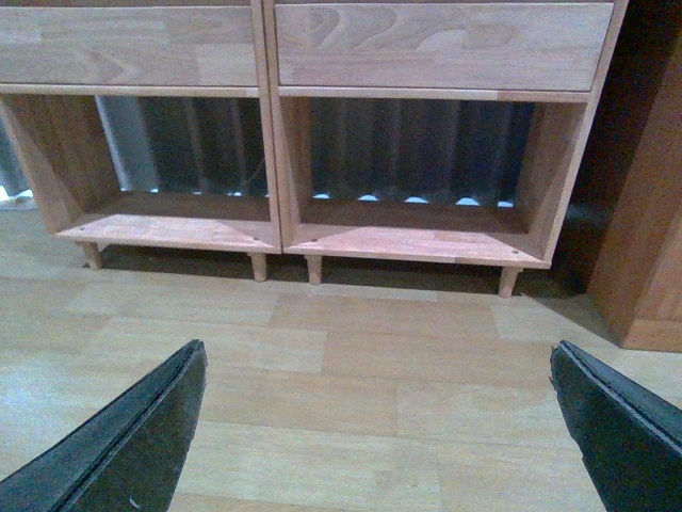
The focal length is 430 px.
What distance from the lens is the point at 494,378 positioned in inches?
31.85

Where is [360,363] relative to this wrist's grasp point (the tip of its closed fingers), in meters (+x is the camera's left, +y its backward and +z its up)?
(-0.031, -0.738, -0.179)

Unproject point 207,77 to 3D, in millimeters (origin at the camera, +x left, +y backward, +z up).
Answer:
(252, -793, 346)

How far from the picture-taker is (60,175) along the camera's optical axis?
1.045m

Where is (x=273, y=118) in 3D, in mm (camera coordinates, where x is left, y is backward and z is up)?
(133, -832, 279)

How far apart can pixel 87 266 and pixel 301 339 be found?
0.654 m

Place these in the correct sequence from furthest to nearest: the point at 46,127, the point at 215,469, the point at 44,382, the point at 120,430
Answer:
1. the point at 46,127
2. the point at 44,382
3. the point at 215,469
4. the point at 120,430

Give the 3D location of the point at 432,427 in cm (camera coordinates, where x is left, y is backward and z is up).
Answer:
(-15.4, -71.7, -28.1)

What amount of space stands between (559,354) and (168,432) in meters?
0.087

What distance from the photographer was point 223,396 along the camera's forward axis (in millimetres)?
772

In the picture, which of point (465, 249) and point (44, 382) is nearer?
point (44, 382)

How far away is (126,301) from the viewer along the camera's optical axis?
1009mm

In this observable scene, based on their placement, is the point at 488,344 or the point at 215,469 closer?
the point at 215,469

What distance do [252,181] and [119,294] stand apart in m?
0.456

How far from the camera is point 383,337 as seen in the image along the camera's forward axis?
35.28 inches

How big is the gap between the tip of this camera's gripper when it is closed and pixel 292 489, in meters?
0.623

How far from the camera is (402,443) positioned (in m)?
0.691

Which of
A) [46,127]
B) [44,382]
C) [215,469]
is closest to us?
[215,469]

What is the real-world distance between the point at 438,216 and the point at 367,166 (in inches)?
9.10

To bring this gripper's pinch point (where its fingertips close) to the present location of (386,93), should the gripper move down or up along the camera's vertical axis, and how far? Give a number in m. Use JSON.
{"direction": "up", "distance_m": 0.331}

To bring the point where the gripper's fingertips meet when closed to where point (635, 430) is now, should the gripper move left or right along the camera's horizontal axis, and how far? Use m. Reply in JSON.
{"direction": "right", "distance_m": 0.045}

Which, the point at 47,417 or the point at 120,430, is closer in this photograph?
the point at 120,430

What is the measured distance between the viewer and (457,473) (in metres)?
0.649

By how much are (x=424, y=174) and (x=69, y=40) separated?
83.2 centimetres

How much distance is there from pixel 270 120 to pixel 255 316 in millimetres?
424

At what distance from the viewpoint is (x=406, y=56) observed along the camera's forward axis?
0.740 m

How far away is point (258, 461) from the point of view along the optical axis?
0.666 metres
